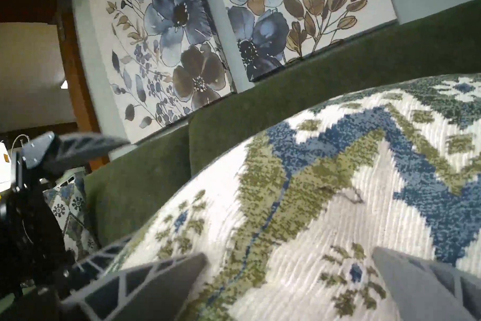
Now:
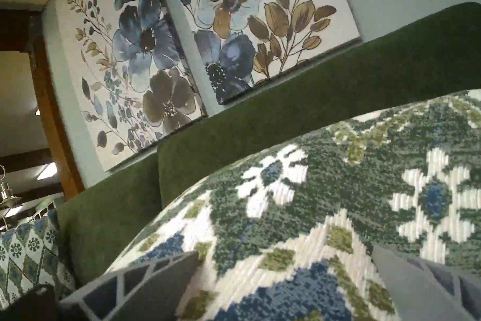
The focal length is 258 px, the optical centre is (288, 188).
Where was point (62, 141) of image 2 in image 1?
[89, 114]
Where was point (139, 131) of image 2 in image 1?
[168, 106]
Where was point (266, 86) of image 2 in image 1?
[298, 64]
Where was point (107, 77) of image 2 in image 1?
[137, 51]
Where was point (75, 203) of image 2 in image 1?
[101, 173]
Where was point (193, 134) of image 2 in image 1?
[224, 109]
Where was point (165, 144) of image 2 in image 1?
[195, 118]
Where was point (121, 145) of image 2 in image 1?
[149, 119]
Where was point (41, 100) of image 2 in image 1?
[69, 73]
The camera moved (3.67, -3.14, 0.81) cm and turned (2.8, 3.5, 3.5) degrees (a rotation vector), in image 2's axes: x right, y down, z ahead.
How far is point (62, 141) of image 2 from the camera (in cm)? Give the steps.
In image 1: (89, 114)
Lens distortion: too large to triangulate
Depth by eye ≈ 150.1 cm
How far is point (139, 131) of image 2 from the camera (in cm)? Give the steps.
In image 1: (168, 106)
Lens distortion: too large to triangulate
Depth by eye ≈ 124.5 cm
